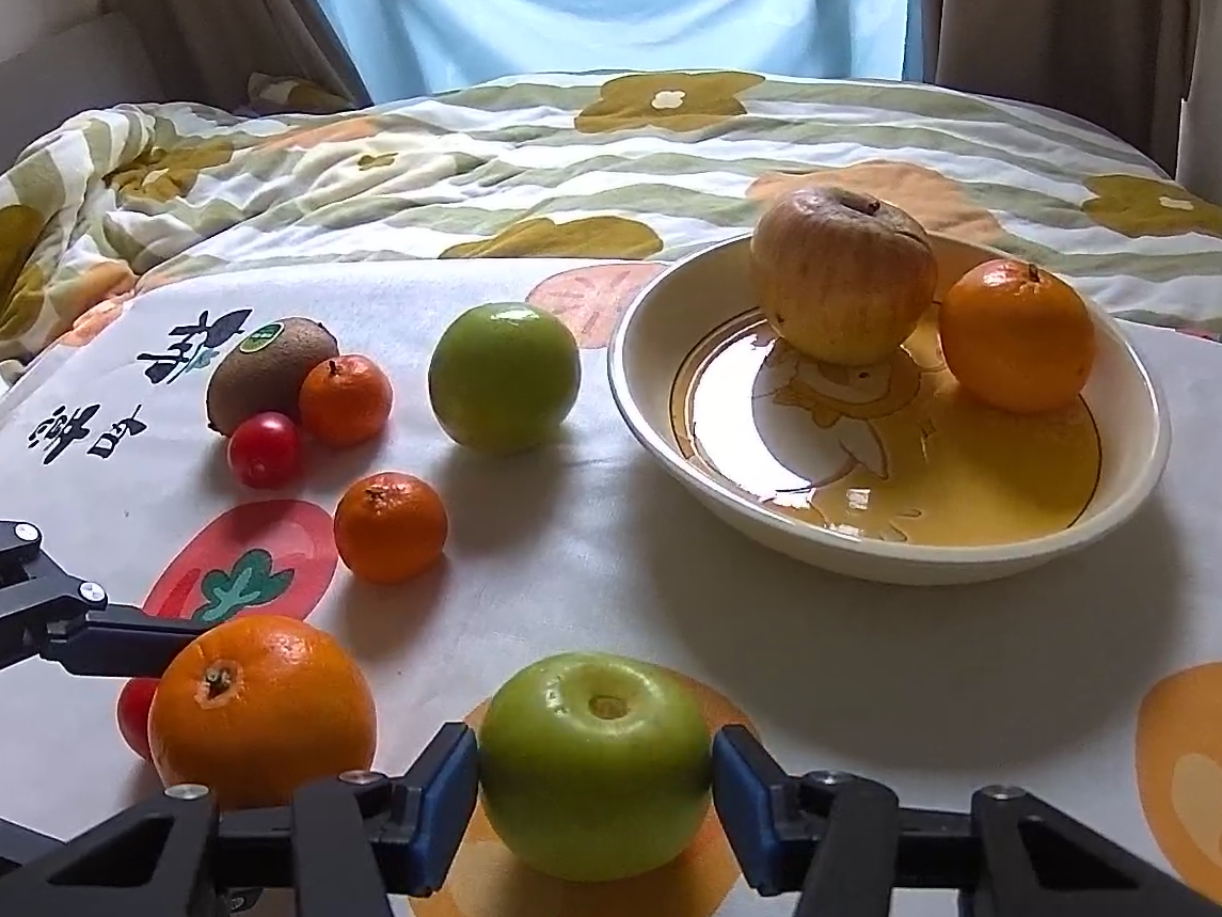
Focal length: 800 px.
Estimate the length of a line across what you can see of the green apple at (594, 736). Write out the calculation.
Actual size ≈ 4.3 cm
Opposite edges: (594, 652), (594, 883)
Size in the image = 883 − 652 = 231 px
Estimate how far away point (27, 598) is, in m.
0.156
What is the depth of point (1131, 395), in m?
0.231
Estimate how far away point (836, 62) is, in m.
1.300
